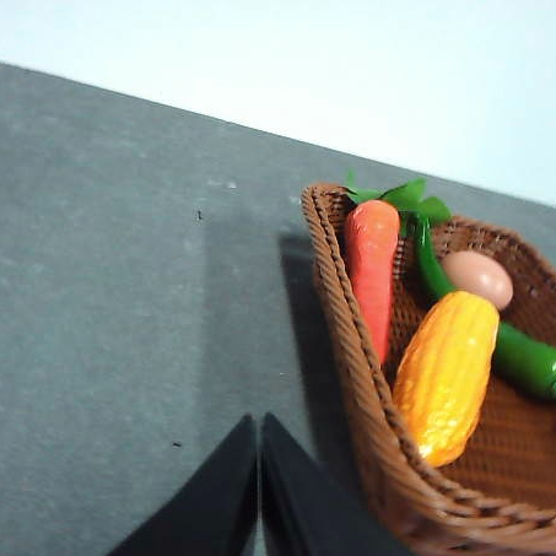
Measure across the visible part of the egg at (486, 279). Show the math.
Actual size ≈ 5.7 cm
Edges: (443, 258), (513, 293)
Size in the image = √((513 - 443)² + (293 - 258)²) = 78 px
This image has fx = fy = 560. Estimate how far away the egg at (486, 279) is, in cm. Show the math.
Depth = focal length × actual size / size in the image = 560 × 5.7 / 78 = 40.9 cm
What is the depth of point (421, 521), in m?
0.225
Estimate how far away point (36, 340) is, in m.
0.302
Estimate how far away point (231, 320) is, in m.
0.365
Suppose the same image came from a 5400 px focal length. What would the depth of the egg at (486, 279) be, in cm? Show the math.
Depth = focal length × actual size / size in the image = 5400 × 5.7 / 78 = 394.6 cm
